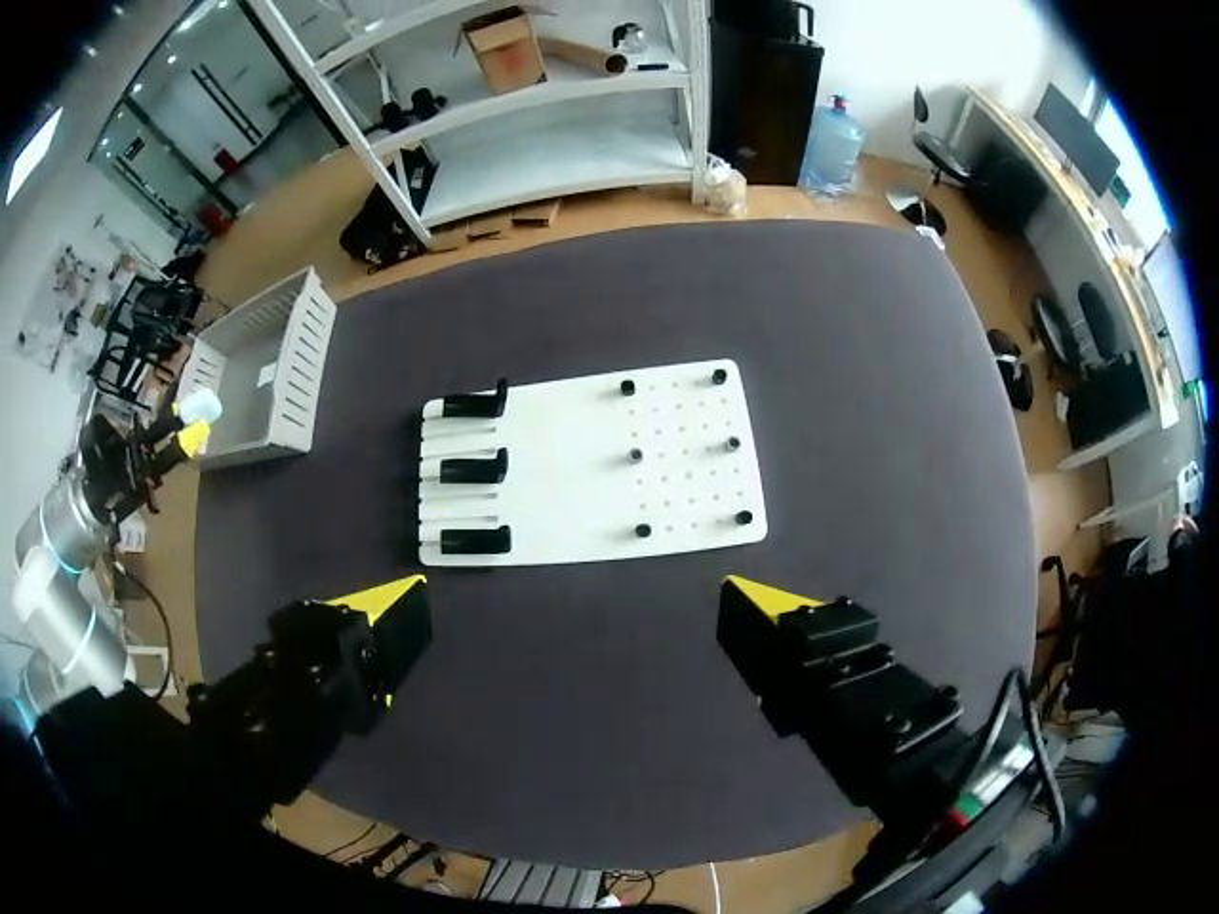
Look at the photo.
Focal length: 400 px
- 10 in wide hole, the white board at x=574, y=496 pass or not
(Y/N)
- Y
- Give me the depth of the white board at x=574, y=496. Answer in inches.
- 12.9 in
